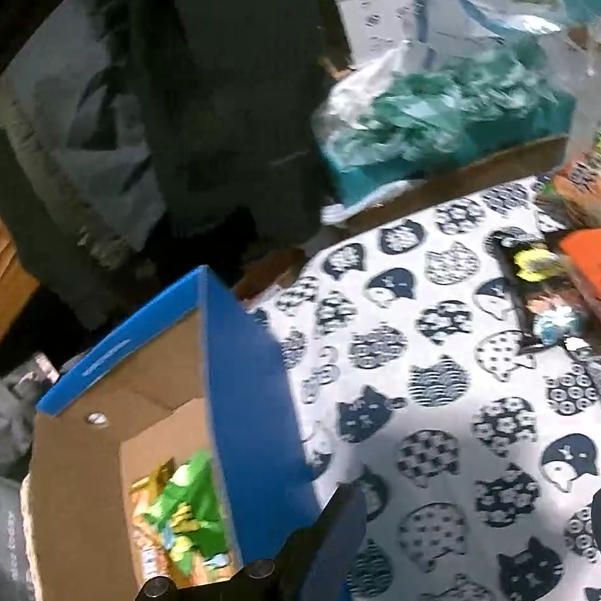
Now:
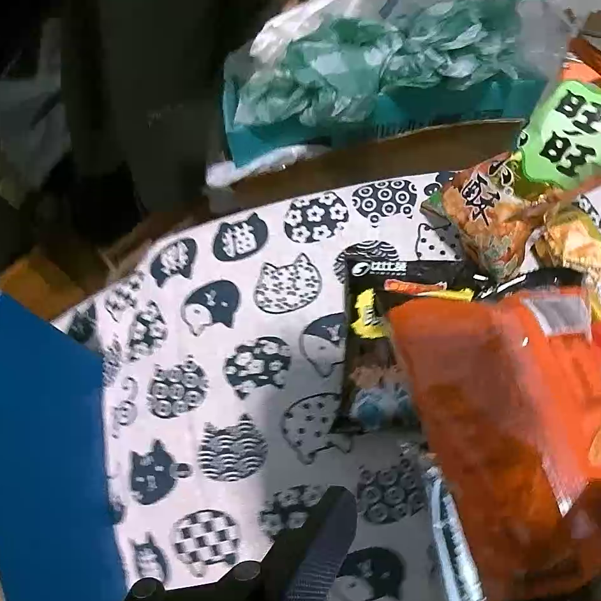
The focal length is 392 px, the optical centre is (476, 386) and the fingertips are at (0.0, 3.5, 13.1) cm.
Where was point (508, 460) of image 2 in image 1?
out of view
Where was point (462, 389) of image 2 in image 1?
out of view
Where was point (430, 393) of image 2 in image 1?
out of view
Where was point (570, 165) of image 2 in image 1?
out of view
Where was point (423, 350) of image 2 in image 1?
[589, 260]
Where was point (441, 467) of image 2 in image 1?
out of view
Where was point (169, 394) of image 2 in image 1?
[371, 351]
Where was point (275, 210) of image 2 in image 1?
[424, 215]
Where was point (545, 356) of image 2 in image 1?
out of view
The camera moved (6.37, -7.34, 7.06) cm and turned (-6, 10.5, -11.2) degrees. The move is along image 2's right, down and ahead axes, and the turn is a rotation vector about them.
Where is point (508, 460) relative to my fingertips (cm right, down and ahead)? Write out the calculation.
Same point in image 1: out of view, so can't triangulate
Depth ≈ 13.2 cm
Right of the camera = (x - centre x) × depth / focal length = (508 - 476) × 13.2 / 392 = 1.1 cm
Down from the camera = (y - centre y) × depth / focal length = (460 - 386) × 13.2 / 392 = 2.5 cm
From the fingertips = (right, down, depth) - fingertips = (1.1, 2.5, 13.2) - (0.0, 3.5, 13.1) = (1.1, -1.0, 0.1) cm
Between the fingers? yes
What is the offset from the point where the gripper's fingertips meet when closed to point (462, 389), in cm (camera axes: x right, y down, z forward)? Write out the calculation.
Same point in image 1: out of view, so can't triangulate
Depth ≈ 14.0 cm
Right of the camera = (x - centre x) × depth / focal length = (462 - 476) × 14.0 / 392 = -0.5 cm
Down from the camera = (y - centre y) × depth / focal length = (389 - 386) × 14.0 / 392 = 0.1 cm
From the fingertips = (right, down, depth) - fingertips = (-0.5, 0.1, 14.0) - (0.0, 3.5, 13.1) = (-0.5, -3.4, 0.9) cm
Between the fingers? no
